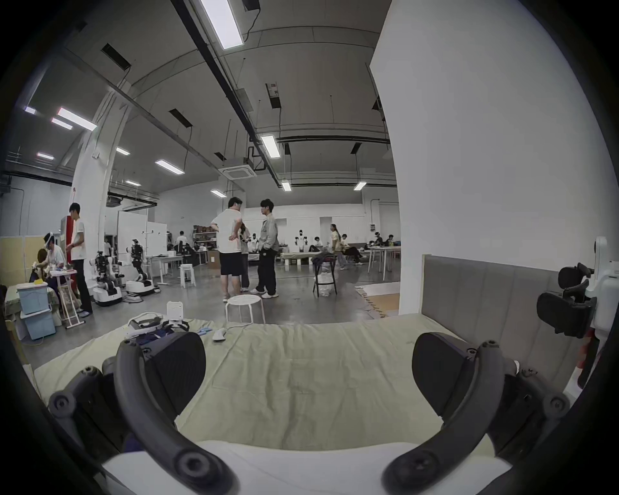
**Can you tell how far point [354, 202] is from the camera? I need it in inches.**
357.5 inches

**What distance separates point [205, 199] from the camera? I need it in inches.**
350.9 inches

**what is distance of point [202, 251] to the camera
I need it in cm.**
844.9 centimetres

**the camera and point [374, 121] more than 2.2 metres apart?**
yep

